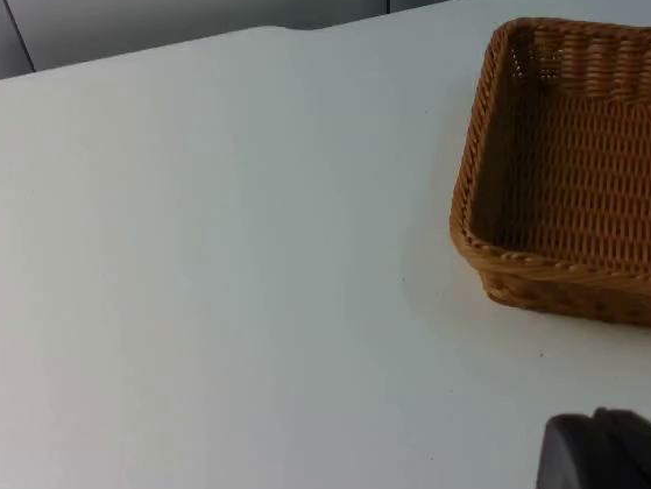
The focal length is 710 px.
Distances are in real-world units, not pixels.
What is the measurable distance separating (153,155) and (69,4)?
21.1cm

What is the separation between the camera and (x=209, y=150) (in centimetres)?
63.0

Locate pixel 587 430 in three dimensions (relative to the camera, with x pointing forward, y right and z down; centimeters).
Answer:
(10.9, 4.0, 2.8)

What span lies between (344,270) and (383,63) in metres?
0.267

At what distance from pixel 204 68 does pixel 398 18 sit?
0.210 metres

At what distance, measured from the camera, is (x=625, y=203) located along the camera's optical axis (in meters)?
0.554

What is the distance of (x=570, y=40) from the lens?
0.616 metres

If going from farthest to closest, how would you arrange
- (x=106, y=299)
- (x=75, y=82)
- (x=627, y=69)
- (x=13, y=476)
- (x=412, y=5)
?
(x=412, y=5)
(x=75, y=82)
(x=627, y=69)
(x=106, y=299)
(x=13, y=476)

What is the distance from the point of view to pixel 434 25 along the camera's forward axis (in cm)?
74.2

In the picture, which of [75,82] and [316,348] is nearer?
[316,348]

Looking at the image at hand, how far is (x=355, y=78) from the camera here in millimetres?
688

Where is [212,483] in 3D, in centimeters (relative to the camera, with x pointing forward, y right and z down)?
(42.4, -6.7, 14.2)

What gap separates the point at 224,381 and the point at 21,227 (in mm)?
234

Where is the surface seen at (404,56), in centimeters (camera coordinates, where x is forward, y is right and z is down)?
(70.8, 7.8, -18.5)

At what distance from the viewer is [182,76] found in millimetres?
710

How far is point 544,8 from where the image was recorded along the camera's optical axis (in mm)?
752

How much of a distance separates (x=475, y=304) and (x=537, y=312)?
41 millimetres

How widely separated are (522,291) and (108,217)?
32.8cm

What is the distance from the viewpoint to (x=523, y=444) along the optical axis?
0.428 meters

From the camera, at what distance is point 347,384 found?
1.517ft

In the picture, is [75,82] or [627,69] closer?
[627,69]

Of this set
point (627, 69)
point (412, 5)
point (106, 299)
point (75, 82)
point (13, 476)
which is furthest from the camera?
point (412, 5)

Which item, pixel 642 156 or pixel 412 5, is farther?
pixel 412 5
